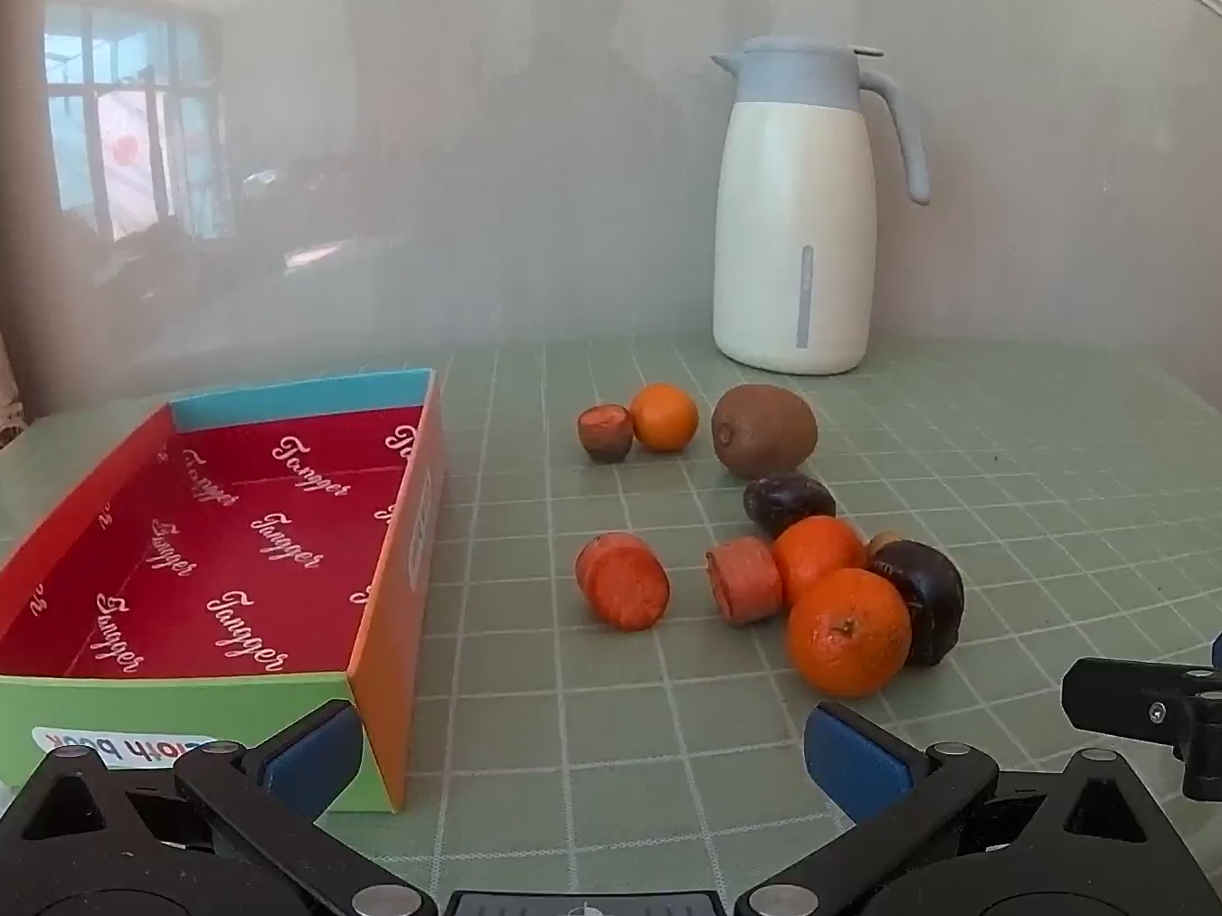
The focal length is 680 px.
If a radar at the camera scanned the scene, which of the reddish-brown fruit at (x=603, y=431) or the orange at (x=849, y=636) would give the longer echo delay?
The reddish-brown fruit.
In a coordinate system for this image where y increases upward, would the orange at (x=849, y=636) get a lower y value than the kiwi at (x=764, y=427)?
Yes.
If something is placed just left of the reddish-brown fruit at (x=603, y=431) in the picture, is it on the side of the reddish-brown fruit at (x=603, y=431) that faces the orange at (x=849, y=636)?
No.
